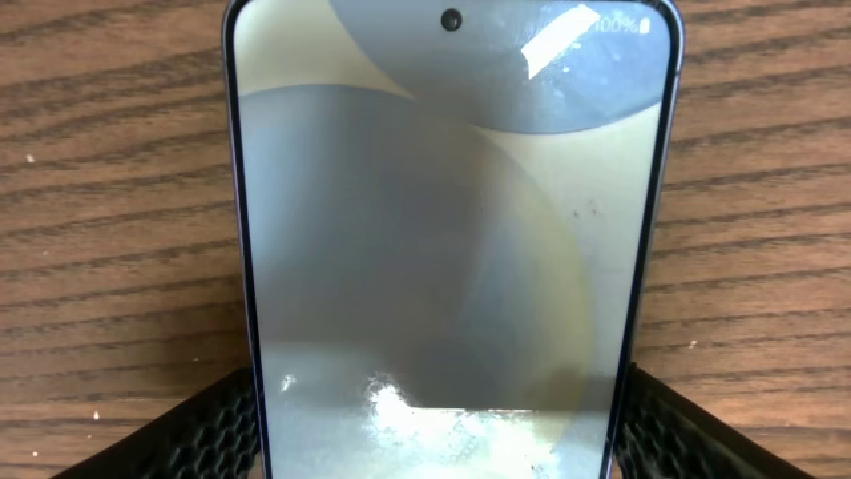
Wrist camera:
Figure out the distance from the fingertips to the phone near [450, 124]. 2.3 inches.
